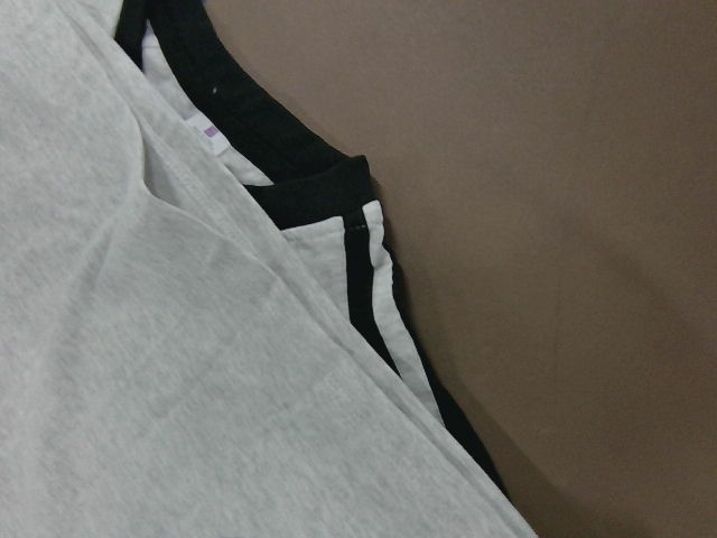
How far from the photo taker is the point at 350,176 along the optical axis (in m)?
0.221

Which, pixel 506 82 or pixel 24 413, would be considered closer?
pixel 506 82

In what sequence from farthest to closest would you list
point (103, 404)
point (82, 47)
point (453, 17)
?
1. point (82, 47)
2. point (103, 404)
3. point (453, 17)

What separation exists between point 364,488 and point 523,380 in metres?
0.076

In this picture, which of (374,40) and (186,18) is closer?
(374,40)

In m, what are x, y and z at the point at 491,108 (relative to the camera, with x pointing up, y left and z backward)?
(0.065, -0.053, -0.211)

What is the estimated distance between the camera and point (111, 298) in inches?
9.82

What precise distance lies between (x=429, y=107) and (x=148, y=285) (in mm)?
152

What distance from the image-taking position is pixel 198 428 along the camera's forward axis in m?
0.231

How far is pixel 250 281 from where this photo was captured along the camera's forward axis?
229mm

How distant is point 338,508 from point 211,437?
64 mm

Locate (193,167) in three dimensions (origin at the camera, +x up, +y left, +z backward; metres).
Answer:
(0.046, 0.078, -0.241)

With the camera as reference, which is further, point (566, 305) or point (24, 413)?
point (24, 413)

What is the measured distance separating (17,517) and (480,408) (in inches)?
9.31

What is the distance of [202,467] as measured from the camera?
22.8cm

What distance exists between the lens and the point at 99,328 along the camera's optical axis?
0.250 meters

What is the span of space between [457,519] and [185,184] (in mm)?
185

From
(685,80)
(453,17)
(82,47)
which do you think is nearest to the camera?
(685,80)

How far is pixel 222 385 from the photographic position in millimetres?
229

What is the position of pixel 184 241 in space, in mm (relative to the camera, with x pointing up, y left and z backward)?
(12, 81, -239)

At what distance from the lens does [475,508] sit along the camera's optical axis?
195 mm

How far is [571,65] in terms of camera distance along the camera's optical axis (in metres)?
0.203

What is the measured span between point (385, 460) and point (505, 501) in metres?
0.047
